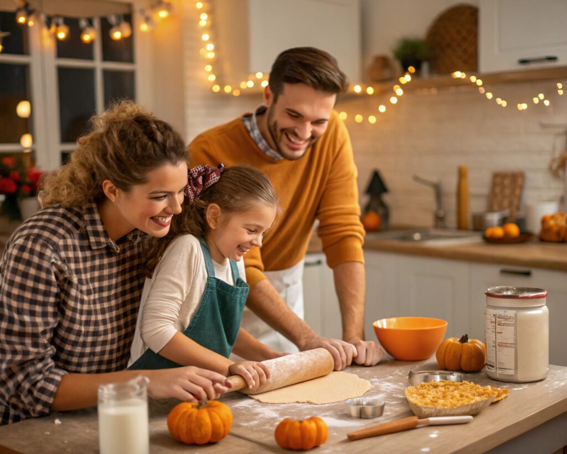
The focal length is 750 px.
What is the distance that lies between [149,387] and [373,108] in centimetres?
350

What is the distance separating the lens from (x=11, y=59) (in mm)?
3932

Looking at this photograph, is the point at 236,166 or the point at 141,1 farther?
the point at 141,1

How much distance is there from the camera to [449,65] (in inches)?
161

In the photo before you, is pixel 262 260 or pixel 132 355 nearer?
pixel 132 355

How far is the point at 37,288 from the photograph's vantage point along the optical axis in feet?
4.76

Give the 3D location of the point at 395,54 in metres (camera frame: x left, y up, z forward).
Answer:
(-0.64, 0.99, 4.30)

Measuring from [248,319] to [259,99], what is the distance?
238cm

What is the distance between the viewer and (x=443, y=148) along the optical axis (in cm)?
436

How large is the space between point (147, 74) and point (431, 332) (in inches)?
121

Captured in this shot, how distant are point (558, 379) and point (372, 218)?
269cm

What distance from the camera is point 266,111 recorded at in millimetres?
2328

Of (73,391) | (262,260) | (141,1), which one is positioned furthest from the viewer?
(141,1)

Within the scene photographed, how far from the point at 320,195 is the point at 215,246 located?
0.80 meters

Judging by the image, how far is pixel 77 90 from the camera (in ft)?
13.7

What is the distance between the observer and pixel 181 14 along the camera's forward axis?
166 inches

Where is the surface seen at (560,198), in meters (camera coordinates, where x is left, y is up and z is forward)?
(-1.45, 0.15, 3.90)

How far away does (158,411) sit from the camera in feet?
5.03

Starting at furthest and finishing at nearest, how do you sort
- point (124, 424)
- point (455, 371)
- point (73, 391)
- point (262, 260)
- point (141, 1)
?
point (141, 1), point (262, 260), point (455, 371), point (73, 391), point (124, 424)

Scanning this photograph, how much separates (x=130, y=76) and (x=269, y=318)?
2755 mm

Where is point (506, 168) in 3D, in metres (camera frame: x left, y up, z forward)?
(-1.23, 0.32, 4.10)

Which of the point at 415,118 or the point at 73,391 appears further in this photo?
the point at 415,118

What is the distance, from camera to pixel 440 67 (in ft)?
13.7
